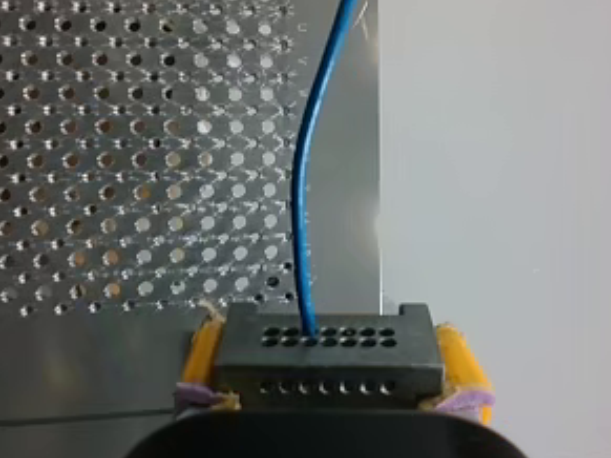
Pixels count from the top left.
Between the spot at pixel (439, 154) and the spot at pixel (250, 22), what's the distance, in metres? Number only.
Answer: 0.149
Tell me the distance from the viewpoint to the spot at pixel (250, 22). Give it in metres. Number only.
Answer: 0.399
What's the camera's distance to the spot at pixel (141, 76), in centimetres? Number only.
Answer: 39.2
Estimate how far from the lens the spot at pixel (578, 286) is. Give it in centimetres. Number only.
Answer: 43.9
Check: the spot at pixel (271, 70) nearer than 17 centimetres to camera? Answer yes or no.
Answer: No
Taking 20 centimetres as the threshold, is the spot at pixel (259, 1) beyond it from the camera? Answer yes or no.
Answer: Yes
